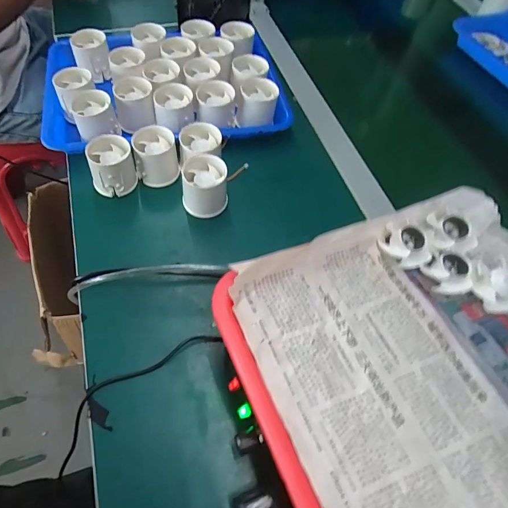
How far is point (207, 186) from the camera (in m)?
0.417
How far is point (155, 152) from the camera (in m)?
0.443
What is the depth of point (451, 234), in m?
0.312
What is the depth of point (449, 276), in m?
0.299
